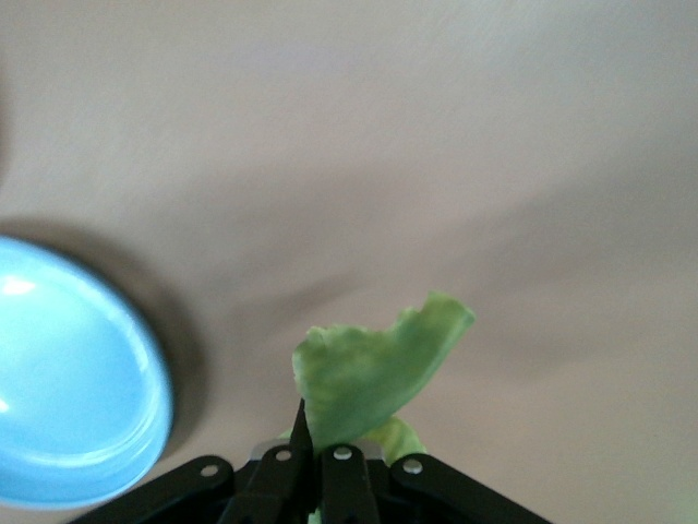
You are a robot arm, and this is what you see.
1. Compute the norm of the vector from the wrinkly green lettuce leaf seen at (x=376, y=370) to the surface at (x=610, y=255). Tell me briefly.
Straight line: 19.0 centimetres.
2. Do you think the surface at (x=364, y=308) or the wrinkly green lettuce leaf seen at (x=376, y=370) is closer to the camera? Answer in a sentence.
The nearer one is the wrinkly green lettuce leaf seen at (x=376, y=370).
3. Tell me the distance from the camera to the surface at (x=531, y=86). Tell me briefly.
21.7 centimetres or so.
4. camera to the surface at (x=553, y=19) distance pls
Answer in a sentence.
It's 20.6 centimetres away.
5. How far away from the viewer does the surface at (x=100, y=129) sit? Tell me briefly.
23.2 centimetres.
